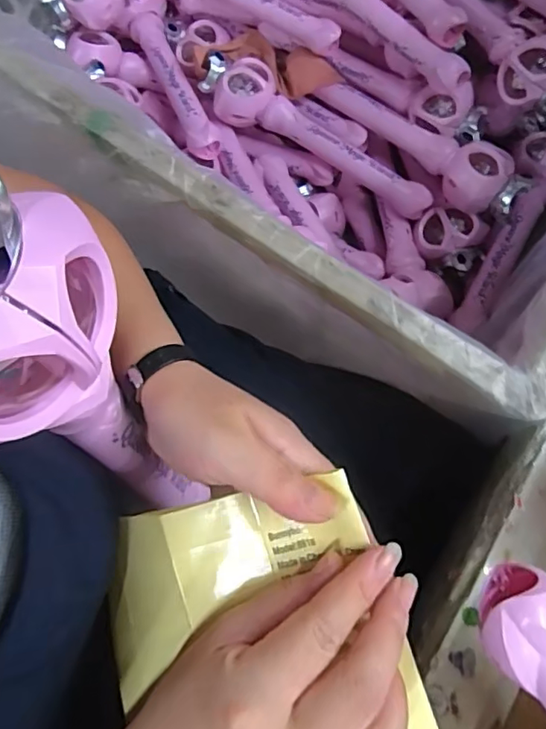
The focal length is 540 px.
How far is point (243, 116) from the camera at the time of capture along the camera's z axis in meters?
0.701

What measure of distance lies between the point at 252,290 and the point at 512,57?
457mm

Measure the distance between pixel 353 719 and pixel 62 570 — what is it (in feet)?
0.461

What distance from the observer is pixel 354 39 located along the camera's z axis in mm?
700

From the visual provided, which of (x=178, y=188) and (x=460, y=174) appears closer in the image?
(x=178, y=188)

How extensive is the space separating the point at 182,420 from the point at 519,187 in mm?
574

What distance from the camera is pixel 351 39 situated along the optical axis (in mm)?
700

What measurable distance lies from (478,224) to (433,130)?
0.142m

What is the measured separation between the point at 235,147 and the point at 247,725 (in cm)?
66.5

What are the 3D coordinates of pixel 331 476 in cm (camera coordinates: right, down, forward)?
(2.6, 4.5, 26.1)

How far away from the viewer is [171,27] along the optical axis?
749 mm

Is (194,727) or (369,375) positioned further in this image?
(369,375)

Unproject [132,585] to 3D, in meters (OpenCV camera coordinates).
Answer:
(-0.076, 0.111, 0.322)

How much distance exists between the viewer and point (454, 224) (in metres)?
0.706

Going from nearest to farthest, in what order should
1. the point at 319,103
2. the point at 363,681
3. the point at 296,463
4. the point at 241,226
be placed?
the point at 363,681, the point at 296,463, the point at 241,226, the point at 319,103

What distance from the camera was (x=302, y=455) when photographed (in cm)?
27.1

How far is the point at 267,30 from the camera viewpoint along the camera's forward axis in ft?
2.361

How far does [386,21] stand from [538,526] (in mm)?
607

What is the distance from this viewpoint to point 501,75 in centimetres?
64.6

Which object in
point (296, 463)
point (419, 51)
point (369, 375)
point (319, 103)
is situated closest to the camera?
point (296, 463)

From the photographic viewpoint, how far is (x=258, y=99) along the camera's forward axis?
683 mm

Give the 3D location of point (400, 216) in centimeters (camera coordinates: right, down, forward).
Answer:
(17.9, -21.6, 72.6)

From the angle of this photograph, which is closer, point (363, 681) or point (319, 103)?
point (363, 681)
